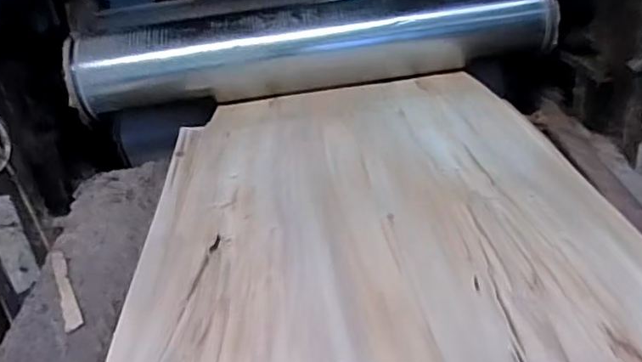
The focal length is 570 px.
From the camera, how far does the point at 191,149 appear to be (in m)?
1.146

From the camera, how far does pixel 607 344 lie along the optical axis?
0.547 metres

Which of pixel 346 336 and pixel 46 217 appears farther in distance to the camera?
pixel 46 217

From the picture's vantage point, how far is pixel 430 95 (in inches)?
47.36

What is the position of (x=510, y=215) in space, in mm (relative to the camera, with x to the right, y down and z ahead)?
(246, 44, 746)

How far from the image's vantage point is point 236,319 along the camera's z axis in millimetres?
630

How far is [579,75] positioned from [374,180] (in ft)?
2.595

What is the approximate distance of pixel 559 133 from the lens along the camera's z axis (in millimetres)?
1229

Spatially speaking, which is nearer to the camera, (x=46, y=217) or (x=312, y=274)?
(x=312, y=274)

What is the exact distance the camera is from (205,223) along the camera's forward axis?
84.6 centimetres

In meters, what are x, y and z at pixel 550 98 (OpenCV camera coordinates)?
(0.621, -0.223, 1.551)

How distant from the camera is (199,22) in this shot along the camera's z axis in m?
1.248

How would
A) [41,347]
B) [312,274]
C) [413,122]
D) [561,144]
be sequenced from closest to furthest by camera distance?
[312,274] → [41,347] → [413,122] → [561,144]

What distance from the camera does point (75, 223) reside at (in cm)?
116.9

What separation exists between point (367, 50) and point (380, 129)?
0.310 m

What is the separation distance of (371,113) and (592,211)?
473 mm

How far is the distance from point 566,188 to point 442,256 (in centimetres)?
26.8

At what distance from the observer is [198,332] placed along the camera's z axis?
62.6 cm

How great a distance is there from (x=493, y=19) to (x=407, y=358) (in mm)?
939

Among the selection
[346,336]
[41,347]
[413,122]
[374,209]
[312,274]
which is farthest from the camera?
[413,122]

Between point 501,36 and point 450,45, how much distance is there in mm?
119

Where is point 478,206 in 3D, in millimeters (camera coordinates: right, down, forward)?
(210, 33, 768)

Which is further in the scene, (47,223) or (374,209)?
(47,223)
